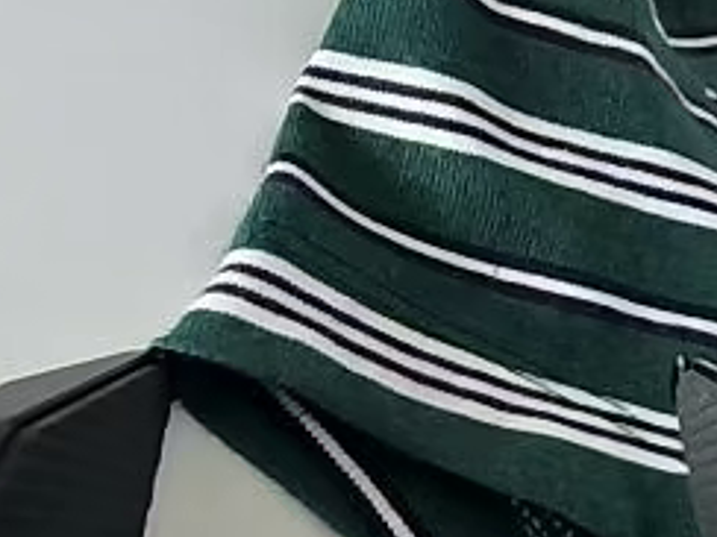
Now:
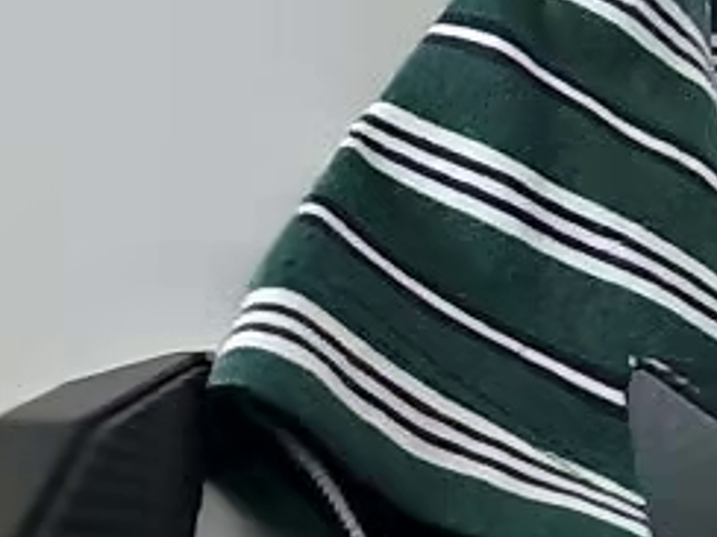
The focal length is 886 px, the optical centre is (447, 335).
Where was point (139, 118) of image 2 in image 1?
out of view
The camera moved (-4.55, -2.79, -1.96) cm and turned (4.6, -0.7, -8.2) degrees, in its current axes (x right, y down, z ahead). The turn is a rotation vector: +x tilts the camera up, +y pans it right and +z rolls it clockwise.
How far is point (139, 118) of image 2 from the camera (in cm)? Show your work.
Same point in image 1: out of view, so can't triangulate
Estimated depth: about 10.7 cm
